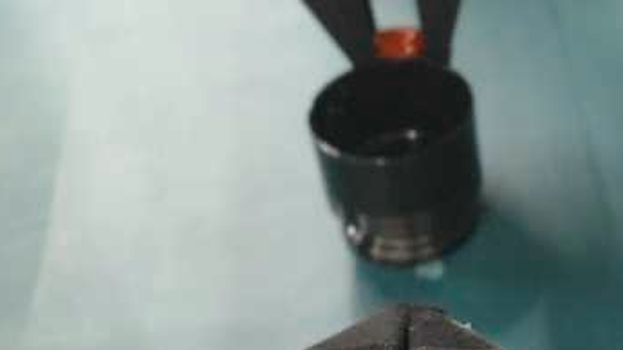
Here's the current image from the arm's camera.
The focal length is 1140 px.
<question>How wide is the holder at (398, 163), for grasping purposes (inches)? Digits only.</question>
<answer>2.6</answer>
